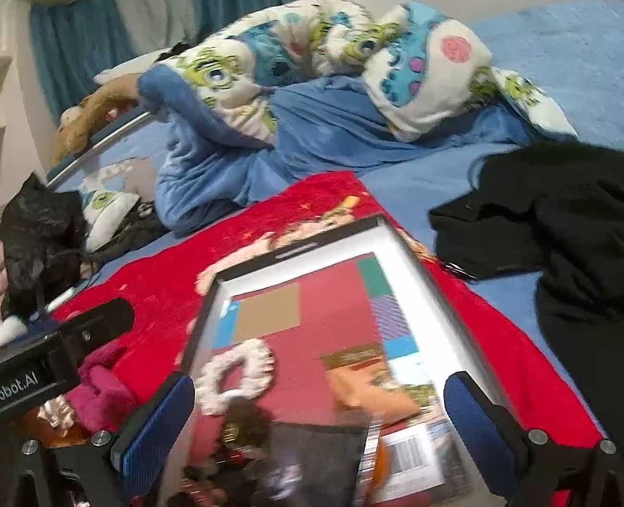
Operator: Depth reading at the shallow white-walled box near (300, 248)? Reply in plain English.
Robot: Depth: 33.8 cm.
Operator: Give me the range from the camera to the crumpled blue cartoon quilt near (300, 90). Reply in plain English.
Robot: The camera is 76.2 cm from the crumpled blue cartoon quilt near (300, 90).
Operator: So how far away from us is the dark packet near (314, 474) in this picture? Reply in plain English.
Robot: Roughly 10.7 cm from the viewpoint.
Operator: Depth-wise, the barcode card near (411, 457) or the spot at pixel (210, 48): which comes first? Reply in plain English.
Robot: the barcode card near (411, 457)
